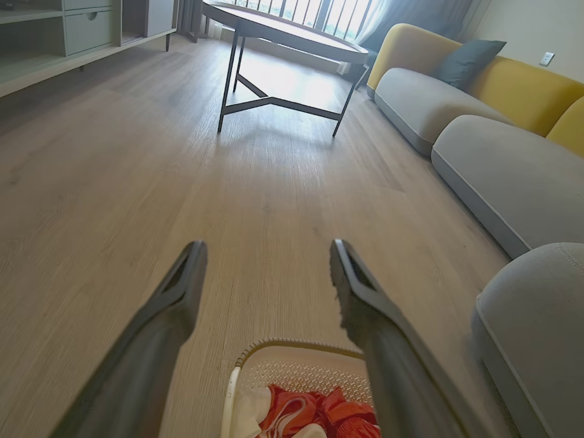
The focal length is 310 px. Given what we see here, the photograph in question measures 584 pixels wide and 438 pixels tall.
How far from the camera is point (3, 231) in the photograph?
2.196 feet

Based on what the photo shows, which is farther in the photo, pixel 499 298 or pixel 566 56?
pixel 566 56

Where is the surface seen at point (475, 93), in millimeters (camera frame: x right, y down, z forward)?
(1329, -915, 2266)

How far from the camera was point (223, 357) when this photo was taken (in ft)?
1.960

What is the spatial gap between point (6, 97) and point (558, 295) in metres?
1.784

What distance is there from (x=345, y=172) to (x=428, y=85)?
1.144 m

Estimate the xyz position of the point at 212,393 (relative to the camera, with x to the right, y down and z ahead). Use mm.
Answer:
(-139, 305, 539)

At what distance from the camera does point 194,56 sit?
226.2cm

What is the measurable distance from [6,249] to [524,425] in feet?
3.629

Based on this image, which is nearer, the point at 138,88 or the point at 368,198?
the point at 368,198

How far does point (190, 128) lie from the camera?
133.0 centimetres

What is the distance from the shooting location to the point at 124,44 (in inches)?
57.40

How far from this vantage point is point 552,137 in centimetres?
166.9

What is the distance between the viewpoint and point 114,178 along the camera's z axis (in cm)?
92.5

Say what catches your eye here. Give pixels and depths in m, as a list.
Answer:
- basket (293, 363): 0.504 m
- round coffee table (280, 33): 1.178 m

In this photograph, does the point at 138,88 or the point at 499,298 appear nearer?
the point at 499,298

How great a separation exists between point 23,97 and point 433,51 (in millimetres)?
2796

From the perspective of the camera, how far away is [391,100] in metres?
2.305
